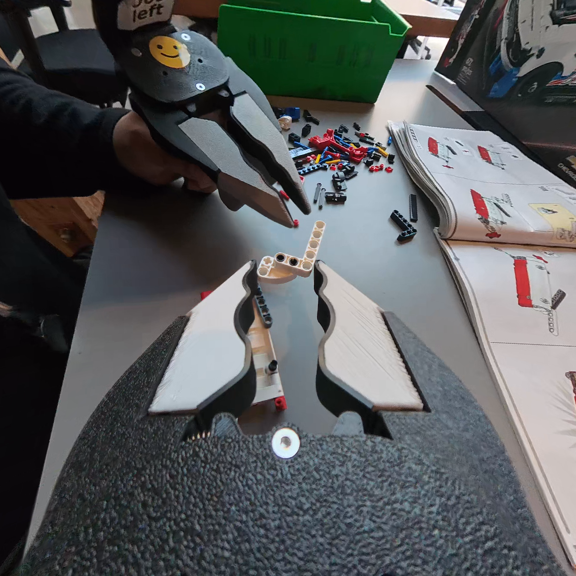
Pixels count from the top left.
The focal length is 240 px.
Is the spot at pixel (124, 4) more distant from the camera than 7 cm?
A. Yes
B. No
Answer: A
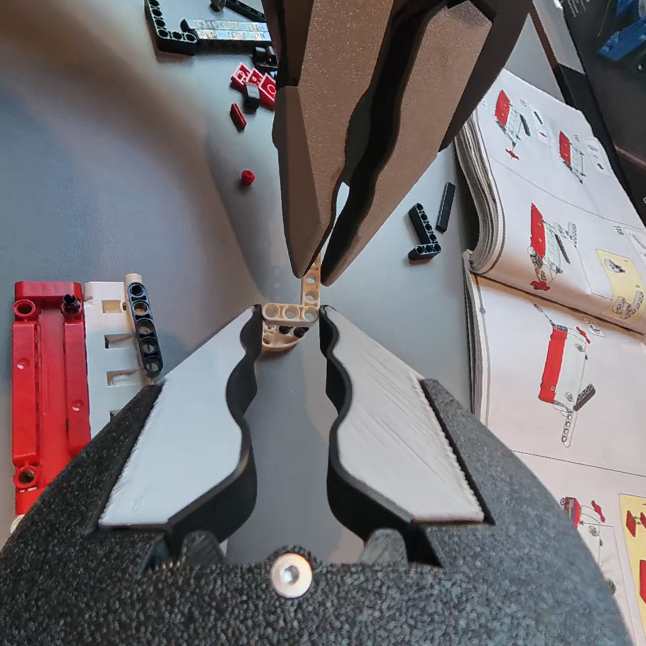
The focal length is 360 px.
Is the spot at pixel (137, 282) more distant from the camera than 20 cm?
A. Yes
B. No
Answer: B
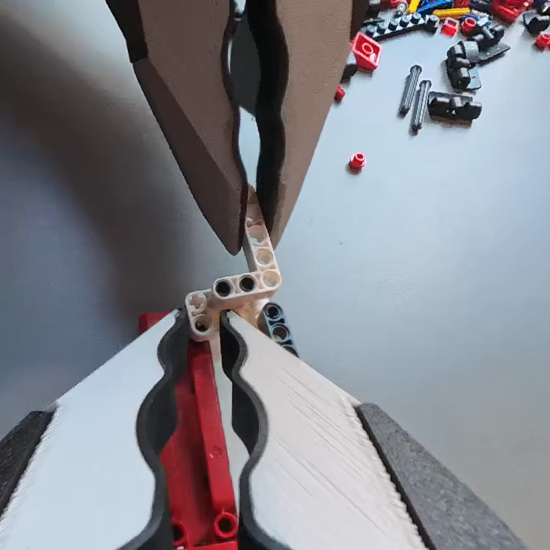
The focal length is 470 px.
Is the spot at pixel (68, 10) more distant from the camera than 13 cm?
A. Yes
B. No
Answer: A
